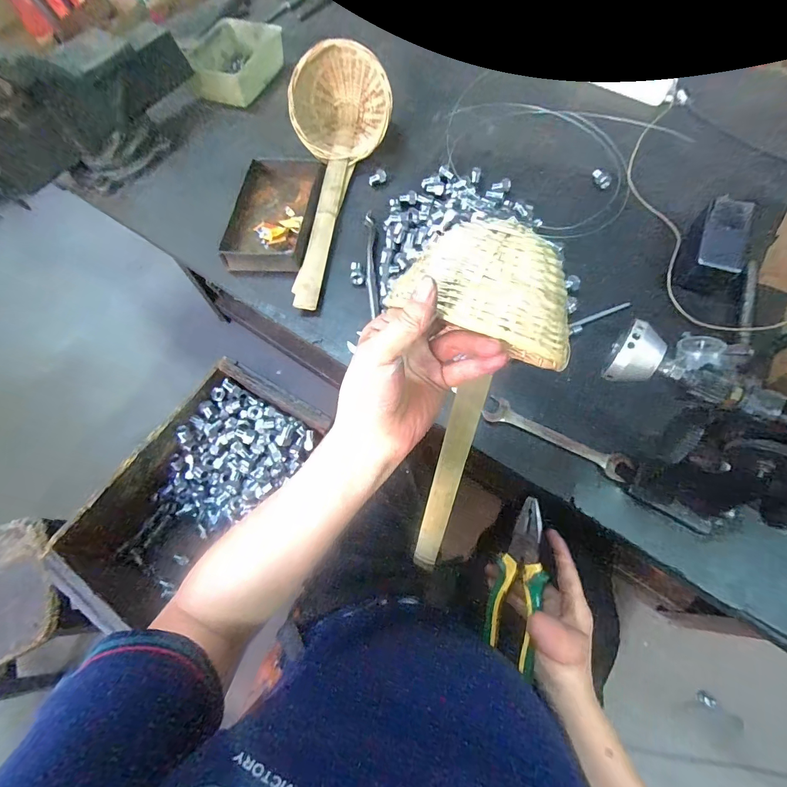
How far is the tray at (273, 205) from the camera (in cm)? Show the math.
Edges: (284, 159), (256, 273)
Real span across the view ≈ 20.0 cm
Span in pixels = √((284 − 256)² + (273 − 159)²) = 117 px
Focal length ≈ 390 px
Distance from the camera = focal length × real span ÷ span in pixels = 390 × 20.0 ÷ 117 = 66.7 cm
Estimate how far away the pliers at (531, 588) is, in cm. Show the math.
Edges: (530, 496), (529, 681)
Real span across the view ≈ 20.3 cm
Span in pixels = √((530 − 529)² + (681 − 496)²) = 185 px
Distance from the camera = focal length × real span ÷ span in pixels = 390 × 20.3 ÷ 185 = 42.8 cm
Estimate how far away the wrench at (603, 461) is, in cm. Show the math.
Edges: (486, 406), (634, 475)
Real span across the view ≈ 19.3 cm
Span in pixels = √((634 − 486)² + (475 − 406)²) = 163 px
Distance from the camera = focal length × real span ÷ span in pixels = 390 × 19.3 ÷ 163 = 46.2 cm
